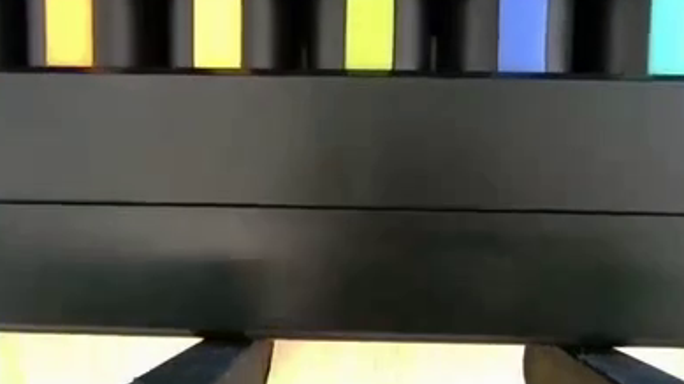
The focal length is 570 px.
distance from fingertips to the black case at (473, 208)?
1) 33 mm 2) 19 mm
1
